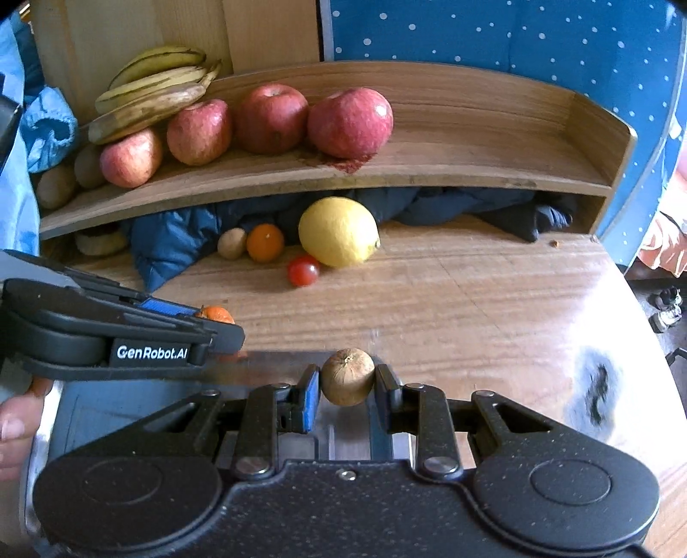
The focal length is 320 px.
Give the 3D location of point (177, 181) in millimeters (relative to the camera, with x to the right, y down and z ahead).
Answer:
(-154, -104, 251)

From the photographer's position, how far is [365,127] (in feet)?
0.716

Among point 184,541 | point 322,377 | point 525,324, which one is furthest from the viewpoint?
point 525,324

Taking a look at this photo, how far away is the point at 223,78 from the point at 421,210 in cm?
23.6

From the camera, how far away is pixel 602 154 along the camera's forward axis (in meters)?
0.235

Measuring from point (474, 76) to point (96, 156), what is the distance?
1.333 feet

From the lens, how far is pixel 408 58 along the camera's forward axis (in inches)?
9.84

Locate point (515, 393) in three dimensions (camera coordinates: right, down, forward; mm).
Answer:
(114, 67, 190)

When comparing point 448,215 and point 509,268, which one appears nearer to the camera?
point 509,268

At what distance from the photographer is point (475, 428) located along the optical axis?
8.1 centimetres

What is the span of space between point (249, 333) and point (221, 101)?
209 millimetres

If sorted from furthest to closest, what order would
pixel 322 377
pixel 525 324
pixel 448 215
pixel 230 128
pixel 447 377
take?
pixel 448 215, pixel 230 128, pixel 525 324, pixel 447 377, pixel 322 377

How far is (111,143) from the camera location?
0.701 ft

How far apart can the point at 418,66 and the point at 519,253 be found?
208 mm

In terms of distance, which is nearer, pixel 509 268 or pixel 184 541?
pixel 184 541

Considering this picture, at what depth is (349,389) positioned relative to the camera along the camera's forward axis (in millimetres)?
129

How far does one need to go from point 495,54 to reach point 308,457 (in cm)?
39.9

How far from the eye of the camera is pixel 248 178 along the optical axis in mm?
243

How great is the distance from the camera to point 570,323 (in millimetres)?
221

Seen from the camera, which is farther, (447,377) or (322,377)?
(447,377)

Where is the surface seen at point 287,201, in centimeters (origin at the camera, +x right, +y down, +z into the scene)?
(-5.1, -8.0, 26.2)

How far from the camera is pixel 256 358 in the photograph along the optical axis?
20.0 cm

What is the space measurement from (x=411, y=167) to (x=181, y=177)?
0.206 metres
